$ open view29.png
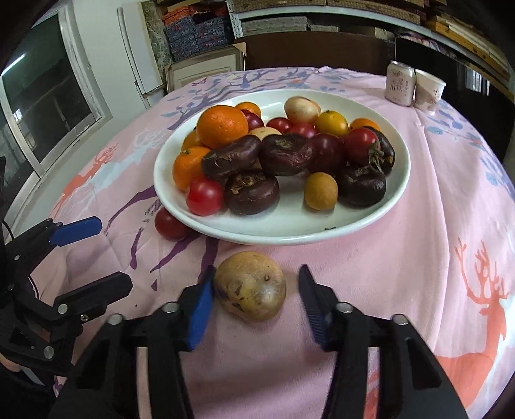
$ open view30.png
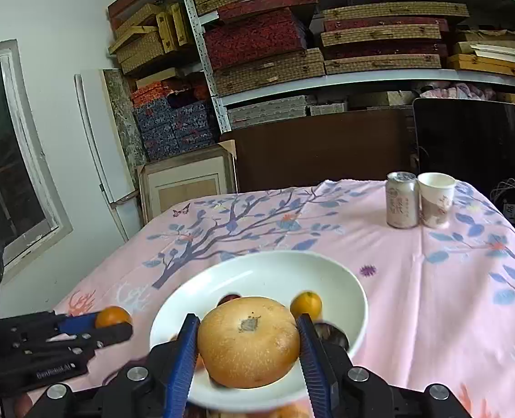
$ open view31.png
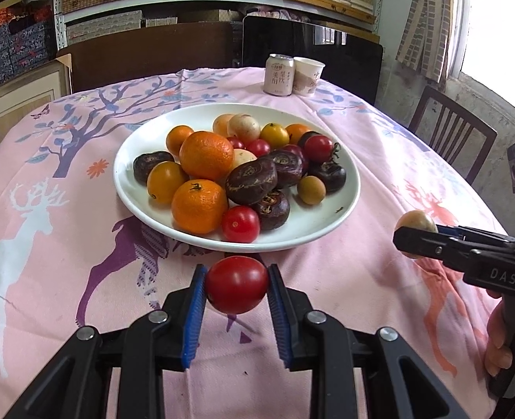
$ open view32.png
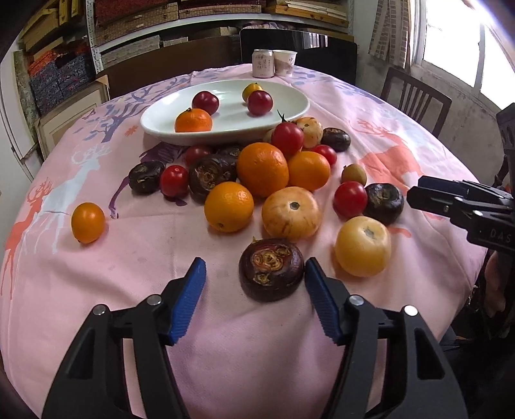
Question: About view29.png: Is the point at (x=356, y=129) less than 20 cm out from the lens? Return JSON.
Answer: {"value": true}

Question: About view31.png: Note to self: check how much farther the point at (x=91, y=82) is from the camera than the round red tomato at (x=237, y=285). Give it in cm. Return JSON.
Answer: {"value_cm": 73.5}

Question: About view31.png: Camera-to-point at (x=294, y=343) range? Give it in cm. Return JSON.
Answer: {"value_cm": 7.0}

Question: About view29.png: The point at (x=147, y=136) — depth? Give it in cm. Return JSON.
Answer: {"value_cm": 30.7}

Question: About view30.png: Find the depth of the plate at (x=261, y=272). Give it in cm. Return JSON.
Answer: {"value_cm": 40.3}

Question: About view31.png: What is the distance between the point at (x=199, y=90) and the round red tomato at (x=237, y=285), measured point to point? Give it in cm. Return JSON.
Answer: {"value_cm": 47.9}

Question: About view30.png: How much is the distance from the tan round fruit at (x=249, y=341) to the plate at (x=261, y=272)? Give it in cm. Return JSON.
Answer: {"value_cm": 31.2}

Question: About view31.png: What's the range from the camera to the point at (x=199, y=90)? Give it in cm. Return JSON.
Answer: {"value_cm": 46.5}

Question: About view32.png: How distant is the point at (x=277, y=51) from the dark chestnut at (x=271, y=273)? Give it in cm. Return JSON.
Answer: {"value_cm": 59.6}

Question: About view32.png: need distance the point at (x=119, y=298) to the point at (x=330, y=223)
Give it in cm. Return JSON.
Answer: {"value_cm": 17.4}

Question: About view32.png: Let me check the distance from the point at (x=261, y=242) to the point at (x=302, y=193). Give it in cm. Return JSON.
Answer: {"value_cm": 4.7}

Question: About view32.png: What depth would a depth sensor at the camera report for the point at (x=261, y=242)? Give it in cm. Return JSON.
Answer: {"value_cm": 12.6}

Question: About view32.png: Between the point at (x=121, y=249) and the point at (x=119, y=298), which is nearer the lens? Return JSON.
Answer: {"value": "point at (x=119, y=298)"}

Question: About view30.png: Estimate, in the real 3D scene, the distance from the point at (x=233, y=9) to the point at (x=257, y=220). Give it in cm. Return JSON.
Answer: {"value_cm": 98.6}

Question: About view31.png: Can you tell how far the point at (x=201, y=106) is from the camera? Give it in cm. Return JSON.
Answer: {"value_cm": 31.6}

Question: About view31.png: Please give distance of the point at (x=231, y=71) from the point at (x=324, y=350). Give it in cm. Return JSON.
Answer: {"value_cm": 69.5}

